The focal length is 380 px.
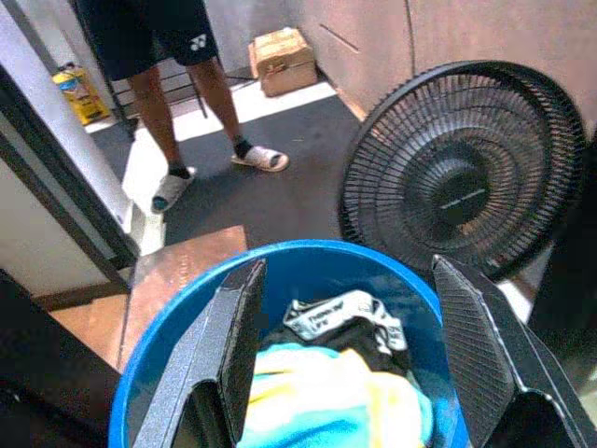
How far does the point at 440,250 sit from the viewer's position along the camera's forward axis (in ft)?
1.74

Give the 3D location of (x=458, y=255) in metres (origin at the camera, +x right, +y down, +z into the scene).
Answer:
(0.221, 0.043, 0.540)

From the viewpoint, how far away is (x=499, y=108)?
469 millimetres

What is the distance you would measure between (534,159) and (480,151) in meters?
0.08

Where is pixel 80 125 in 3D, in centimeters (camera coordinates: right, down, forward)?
(-67.8, -30.4, 116.5)

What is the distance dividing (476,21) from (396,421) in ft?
2.41

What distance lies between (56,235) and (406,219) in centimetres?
94.3

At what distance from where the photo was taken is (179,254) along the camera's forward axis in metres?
1.23

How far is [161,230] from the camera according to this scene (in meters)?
1.34

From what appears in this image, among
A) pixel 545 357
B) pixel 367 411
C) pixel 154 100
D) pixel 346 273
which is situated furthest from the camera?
pixel 154 100

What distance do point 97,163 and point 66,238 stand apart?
28.4cm

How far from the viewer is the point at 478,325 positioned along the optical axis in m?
0.08

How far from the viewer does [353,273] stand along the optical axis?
1.432 ft

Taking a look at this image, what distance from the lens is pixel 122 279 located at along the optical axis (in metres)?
1.14

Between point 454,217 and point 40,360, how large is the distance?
1.685 ft

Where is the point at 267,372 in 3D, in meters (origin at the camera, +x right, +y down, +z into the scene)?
(-0.036, 0.151, 0.390)

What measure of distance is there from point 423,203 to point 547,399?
0.45 meters

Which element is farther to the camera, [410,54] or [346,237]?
[410,54]

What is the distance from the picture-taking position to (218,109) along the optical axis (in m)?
1.38

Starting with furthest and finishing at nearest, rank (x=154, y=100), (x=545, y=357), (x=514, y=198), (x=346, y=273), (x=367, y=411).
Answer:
1. (x=154, y=100)
2. (x=514, y=198)
3. (x=346, y=273)
4. (x=367, y=411)
5. (x=545, y=357)

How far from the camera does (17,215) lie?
37.97 inches

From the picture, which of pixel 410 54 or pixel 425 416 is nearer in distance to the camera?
pixel 425 416

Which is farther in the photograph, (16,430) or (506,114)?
(506,114)
